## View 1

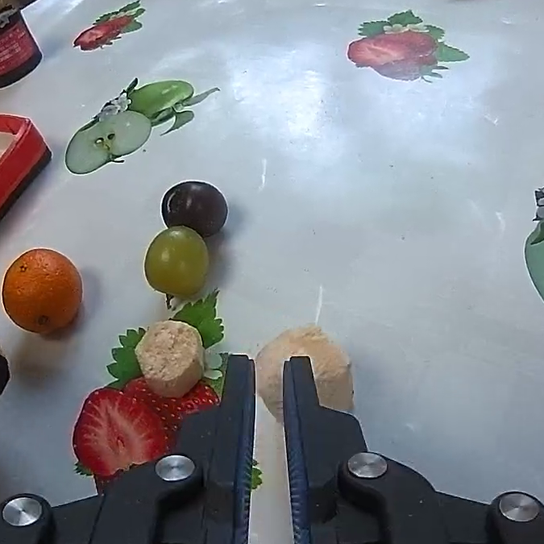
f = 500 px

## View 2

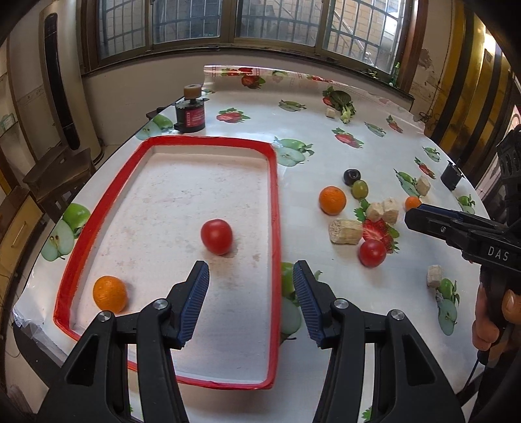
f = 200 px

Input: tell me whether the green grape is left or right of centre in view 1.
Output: Left.
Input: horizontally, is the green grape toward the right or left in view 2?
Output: Right.
